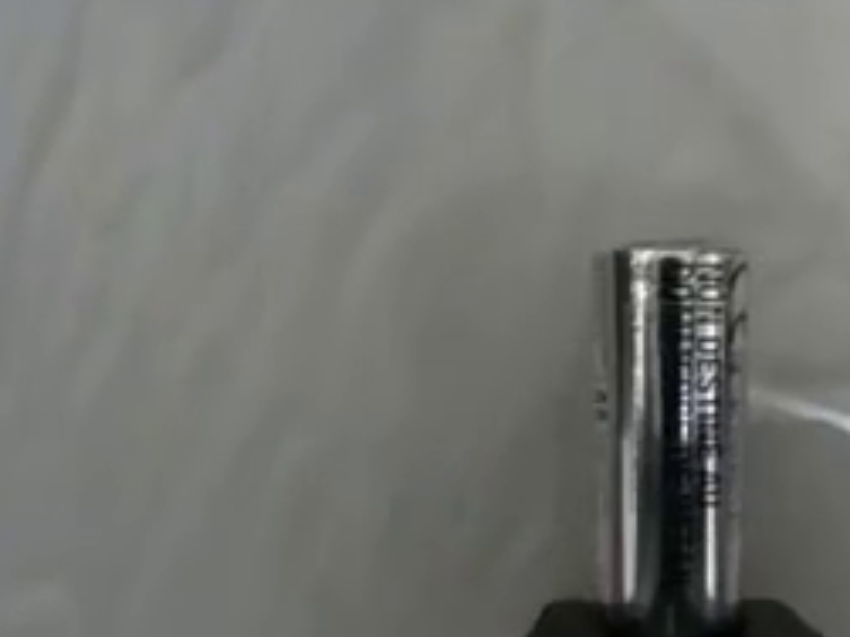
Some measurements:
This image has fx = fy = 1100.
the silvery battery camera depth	4 inches
